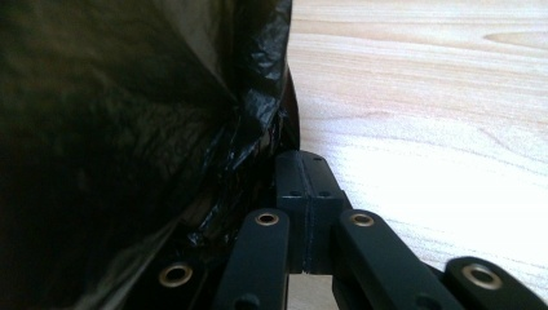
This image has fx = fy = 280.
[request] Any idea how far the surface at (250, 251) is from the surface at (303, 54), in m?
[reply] 0.164
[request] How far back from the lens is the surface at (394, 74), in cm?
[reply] 16.8
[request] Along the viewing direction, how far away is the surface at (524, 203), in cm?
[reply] 12.1
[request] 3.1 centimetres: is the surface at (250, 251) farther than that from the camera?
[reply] Yes.
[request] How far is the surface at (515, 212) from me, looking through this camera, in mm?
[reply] 120
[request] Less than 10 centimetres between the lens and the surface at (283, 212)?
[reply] Yes.
